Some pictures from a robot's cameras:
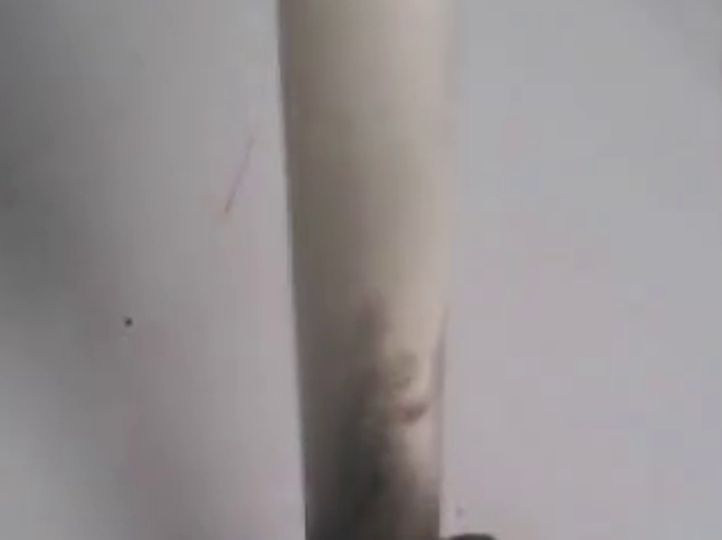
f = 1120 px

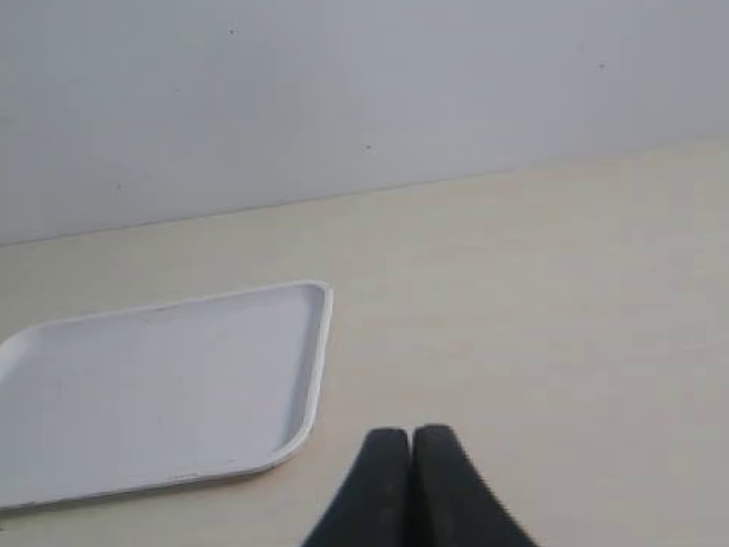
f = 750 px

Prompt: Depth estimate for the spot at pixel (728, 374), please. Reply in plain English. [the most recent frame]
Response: Maybe 403 mm.

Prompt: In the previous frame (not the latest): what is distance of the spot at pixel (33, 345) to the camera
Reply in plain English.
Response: It's roughly 159 mm from the lens.

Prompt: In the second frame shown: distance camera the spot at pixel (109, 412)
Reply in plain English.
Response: Around 487 mm.

